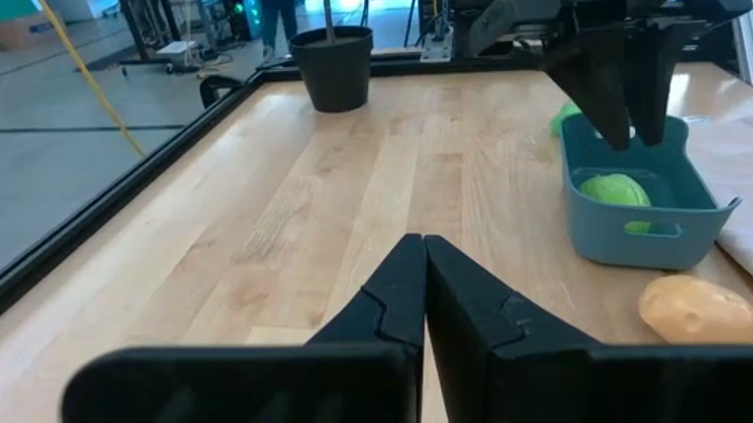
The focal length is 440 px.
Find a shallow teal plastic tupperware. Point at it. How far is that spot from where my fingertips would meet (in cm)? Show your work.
Where the fingertips would meet: pixel (428, 258), depth ≈ 11.0 cm
Shallow teal plastic tupperware: pixel (686, 216), depth ≈ 28.0 cm
Ahead = object depth - fingertip depth = 28.0 - 11.0 = 17.0 cm
Right of the fingertips ≈ 18.1 cm
Down from the fingertips ≈ 0.4 cm
Total distance = √(ahead² + right² + down²) = √(17.0² + 18.1² + 0.4²) = 24.8 cm
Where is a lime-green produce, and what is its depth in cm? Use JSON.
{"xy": [612, 189], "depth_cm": 32.6}
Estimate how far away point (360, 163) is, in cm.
49.7
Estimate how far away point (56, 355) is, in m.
0.30
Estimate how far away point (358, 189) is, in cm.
45.1
